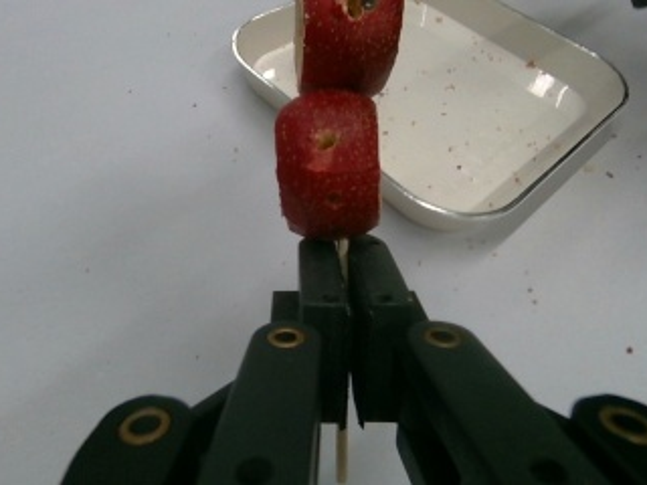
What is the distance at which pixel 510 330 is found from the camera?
0.156 meters

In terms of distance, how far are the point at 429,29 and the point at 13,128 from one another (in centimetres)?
22.0

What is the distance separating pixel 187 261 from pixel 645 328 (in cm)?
16.6

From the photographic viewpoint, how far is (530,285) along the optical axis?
6.61 inches

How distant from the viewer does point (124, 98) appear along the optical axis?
0.646 feet

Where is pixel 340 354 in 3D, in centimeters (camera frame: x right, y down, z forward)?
(0.3, 2.0, 7.7)

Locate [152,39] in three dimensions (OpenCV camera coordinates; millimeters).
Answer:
(-90, -107, 223)

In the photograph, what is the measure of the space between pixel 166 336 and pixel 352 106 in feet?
0.319

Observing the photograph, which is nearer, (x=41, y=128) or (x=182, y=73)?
(x=41, y=128)

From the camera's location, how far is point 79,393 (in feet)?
0.411

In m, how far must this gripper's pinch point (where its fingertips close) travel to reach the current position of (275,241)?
0.054

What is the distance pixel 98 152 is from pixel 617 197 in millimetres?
225

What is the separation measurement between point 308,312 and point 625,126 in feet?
0.753

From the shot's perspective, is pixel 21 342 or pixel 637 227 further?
pixel 637 227

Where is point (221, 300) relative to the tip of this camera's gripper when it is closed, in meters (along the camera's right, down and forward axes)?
(-0.037, 0.012, 0.034)

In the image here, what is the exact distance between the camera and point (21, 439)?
0.382 ft

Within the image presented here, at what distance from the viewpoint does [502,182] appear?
0.193 m

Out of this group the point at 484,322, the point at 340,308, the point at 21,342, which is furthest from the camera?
the point at 484,322

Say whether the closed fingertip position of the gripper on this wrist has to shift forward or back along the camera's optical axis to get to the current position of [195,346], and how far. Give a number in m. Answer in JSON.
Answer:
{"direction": "forward", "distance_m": 0.024}

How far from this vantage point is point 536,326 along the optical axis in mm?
159

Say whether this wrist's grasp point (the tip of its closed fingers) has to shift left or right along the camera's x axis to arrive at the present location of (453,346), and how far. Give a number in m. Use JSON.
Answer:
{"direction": "right", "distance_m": 0.018}

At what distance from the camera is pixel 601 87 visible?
8.94 inches

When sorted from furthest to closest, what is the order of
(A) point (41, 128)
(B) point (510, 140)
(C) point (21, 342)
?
(B) point (510, 140) → (A) point (41, 128) → (C) point (21, 342)

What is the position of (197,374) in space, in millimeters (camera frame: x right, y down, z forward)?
(-39, 41, 133)

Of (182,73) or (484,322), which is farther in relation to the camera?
(182,73)

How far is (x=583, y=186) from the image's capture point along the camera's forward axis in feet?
0.661
